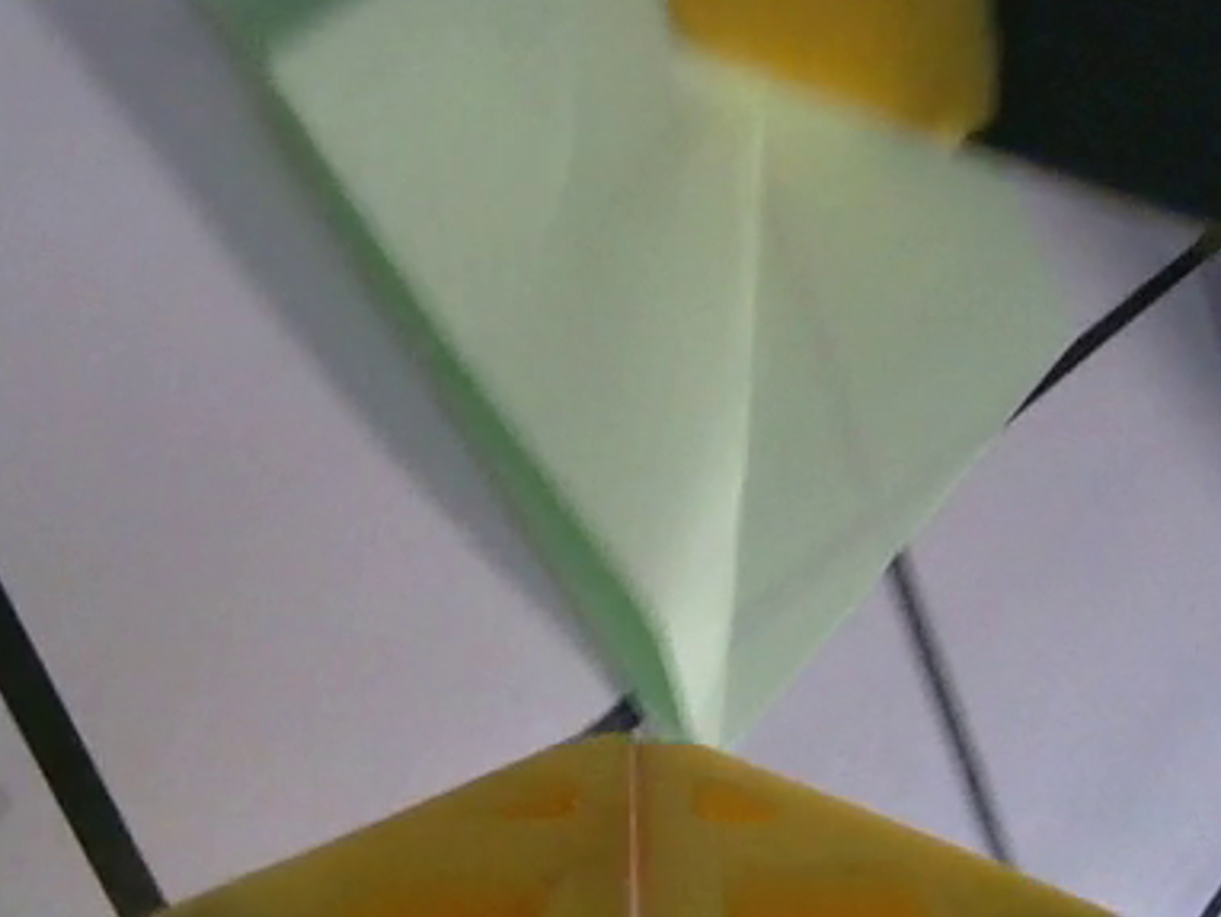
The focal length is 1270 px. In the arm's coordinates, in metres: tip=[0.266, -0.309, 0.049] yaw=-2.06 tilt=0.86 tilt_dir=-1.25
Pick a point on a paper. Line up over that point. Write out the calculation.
Paper: at (727, 321)
Going straight down, the gripper lands at: (378, 728)
Gap right in the image: about 0.046 m
Gap up in the image: about 0.044 m
Image right, in the arm's axes = (cos(yaw), sin(yaw)) = (cos(-2.06), sin(-2.06)) = (-0.470, -0.883)
Image up, in the arm's axes = (-sin(yaw), cos(yaw)) = (0.883, -0.470)
Move = gap right * image right + gap up * image up = 0.046 * (-0.470, -0.883) + 0.044 * (0.883, -0.470) = (0.017, -0.061) m
New position = tip + move = (0.266, -0.309) + (0.017, -0.061) = (0.283, -0.370) m
Length of the move = sqrt(0.017^2 + (-0.061)^2) = 0.063 m
Lined up to begin with (within 0.02 m)? 0.063 >= 0.02, so no
